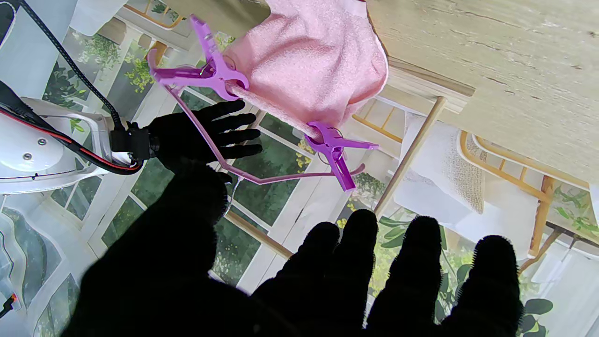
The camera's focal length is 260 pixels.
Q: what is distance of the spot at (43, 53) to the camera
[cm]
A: approximately 87.5 centimetres
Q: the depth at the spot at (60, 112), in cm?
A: approximately 31.4 centimetres
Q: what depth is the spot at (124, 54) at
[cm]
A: approximately 90.1 centimetres
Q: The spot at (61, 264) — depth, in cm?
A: approximately 84.6 centimetres
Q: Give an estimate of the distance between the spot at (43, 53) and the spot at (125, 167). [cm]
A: approximately 94.6 centimetres
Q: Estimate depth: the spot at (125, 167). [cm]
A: approximately 34.7 centimetres
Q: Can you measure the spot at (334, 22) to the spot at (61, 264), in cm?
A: approximately 112.0 centimetres
